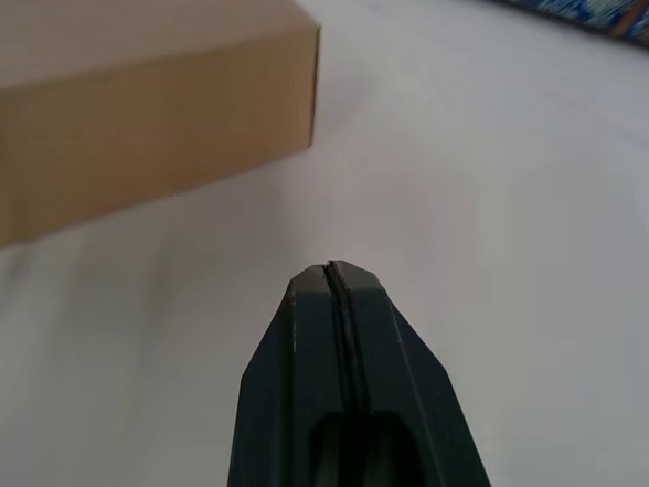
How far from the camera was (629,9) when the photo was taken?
0.913 ft

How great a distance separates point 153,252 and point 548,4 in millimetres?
297

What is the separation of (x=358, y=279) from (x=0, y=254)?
0.489 ft

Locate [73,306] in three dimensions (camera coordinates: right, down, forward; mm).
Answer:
(-87, 22, 147)

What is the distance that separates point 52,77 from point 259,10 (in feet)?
0.254

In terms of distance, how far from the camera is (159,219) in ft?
0.567

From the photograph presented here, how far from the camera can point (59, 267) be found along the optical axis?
15.5 centimetres

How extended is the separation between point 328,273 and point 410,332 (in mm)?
22

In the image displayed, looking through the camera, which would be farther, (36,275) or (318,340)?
(36,275)

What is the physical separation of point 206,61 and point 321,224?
7.4cm

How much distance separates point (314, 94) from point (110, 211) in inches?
3.76

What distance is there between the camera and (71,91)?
129 millimetres

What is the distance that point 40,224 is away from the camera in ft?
0.511

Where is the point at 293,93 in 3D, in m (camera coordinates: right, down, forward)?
(-0.013, -0.061, 0.176)

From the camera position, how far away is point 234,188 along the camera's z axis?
18.7cm

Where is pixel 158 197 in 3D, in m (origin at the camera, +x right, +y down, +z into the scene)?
(-0.068, -0.019, 0.175)

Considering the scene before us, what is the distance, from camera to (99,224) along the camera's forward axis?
0.168m

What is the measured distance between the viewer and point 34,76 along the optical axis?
125 mm

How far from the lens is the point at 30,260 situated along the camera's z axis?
156 mm

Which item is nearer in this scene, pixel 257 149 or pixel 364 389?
pixel 364 389
